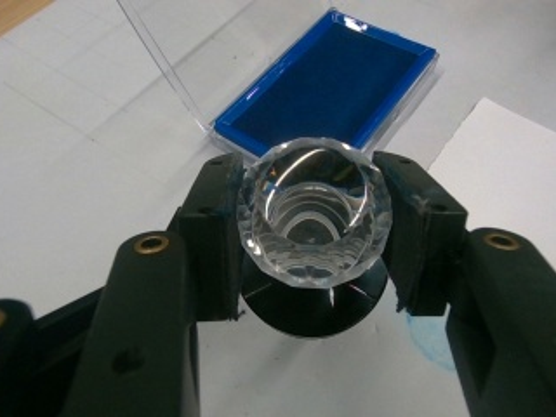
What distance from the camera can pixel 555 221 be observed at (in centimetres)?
19.8

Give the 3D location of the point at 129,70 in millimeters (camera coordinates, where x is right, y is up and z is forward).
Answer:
(-110, 102, 282)

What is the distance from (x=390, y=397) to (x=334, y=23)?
0.783 feet

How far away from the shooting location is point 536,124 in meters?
0.23

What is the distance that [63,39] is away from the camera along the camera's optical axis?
1.005 feet

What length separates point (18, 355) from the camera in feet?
0.18

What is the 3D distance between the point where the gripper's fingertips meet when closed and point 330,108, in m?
0.14

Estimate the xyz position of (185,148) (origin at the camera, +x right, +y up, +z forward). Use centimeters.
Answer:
(-5.9, 3.8, 24.2)

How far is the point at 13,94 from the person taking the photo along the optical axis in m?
0.28

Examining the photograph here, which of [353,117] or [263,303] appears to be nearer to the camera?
[263,303]

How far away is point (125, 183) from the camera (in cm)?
23.2

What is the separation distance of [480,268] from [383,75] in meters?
0.20

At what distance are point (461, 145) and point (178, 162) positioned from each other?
175mm

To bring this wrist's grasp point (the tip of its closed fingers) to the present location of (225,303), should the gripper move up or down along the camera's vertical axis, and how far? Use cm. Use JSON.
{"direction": "down", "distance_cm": 2.6}

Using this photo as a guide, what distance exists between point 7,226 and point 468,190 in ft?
0.88

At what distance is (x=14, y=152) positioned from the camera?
0.25m

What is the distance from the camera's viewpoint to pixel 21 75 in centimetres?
28.8

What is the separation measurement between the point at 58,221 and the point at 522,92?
30.2 cm

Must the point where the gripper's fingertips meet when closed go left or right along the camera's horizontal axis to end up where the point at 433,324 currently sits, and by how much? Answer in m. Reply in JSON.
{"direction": "right", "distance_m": 0.067}

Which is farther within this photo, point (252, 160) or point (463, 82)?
point (463, 82)

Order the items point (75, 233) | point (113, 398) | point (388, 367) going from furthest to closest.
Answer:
point (75, 233) > point (388, 367) > point (113, 398)

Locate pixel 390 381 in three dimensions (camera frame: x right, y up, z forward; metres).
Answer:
(0.051, -0.078, 0.168)

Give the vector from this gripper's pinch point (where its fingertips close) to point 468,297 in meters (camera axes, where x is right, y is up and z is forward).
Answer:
(0.030, -0.022, -0.034)

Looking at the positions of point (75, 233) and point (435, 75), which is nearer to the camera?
point (75, 233)

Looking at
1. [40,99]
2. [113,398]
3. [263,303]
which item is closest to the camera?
[113,398]

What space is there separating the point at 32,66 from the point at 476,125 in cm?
32.4

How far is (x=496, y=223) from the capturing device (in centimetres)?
20.0
